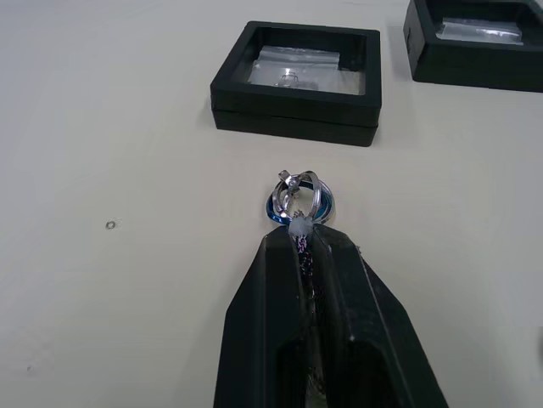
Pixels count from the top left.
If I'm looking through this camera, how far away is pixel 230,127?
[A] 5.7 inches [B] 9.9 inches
A
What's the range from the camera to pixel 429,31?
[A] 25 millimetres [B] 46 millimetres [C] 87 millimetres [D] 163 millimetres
D
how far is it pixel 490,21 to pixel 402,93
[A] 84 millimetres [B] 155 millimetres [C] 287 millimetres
A
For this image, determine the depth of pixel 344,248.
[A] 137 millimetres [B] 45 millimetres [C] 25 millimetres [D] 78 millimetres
D
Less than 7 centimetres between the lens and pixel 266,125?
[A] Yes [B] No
B
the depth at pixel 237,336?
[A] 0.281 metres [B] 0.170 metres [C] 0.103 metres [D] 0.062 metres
D
